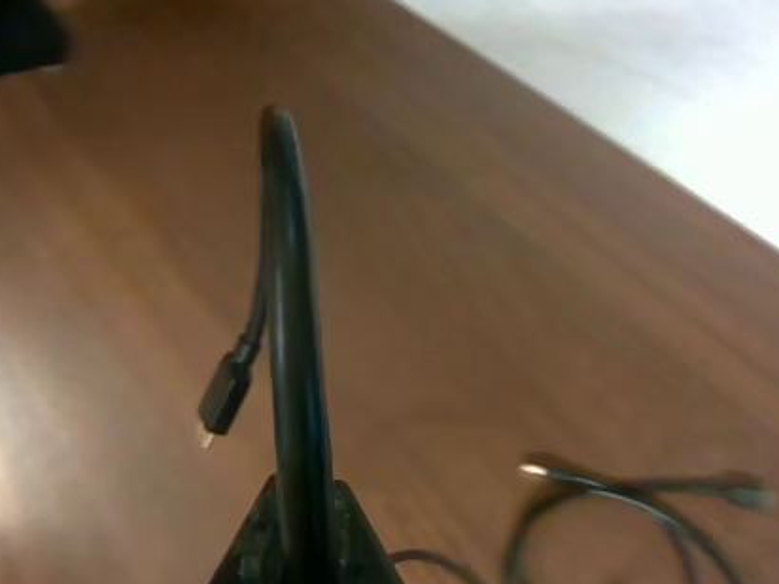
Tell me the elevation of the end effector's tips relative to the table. approximately 395 millimetres
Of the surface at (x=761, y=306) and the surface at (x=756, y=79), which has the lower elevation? the surface at (x=761, y=306)
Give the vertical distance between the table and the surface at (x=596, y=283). approximately 0 millimetres
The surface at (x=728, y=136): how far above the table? approximately 75 millimetres
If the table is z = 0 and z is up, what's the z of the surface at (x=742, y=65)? approximately 136 millimetres
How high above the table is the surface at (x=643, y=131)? approximately 31 millimetres
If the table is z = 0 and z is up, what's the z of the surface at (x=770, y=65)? approximately 148 millimetres
